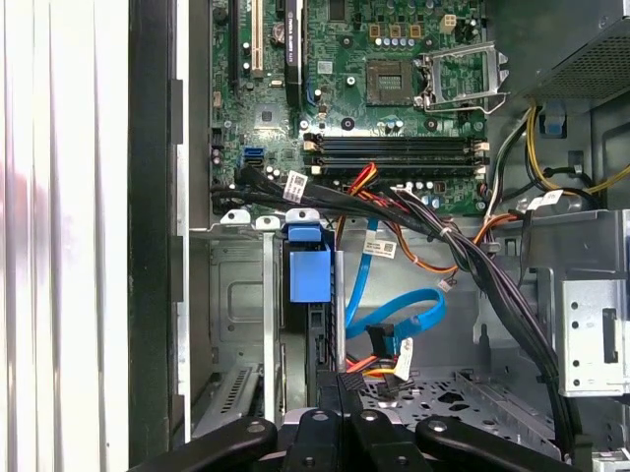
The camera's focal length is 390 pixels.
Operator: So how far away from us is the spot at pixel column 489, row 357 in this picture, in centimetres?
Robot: 36.0 cm
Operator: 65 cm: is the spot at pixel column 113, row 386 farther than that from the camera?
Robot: no
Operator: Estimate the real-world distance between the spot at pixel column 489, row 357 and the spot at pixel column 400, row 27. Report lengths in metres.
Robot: 0.313 m
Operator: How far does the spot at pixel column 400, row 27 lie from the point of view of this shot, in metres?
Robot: 0.350 m
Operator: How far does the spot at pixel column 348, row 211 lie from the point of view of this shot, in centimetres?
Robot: 28.0 cm
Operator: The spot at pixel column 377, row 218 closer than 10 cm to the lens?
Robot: no
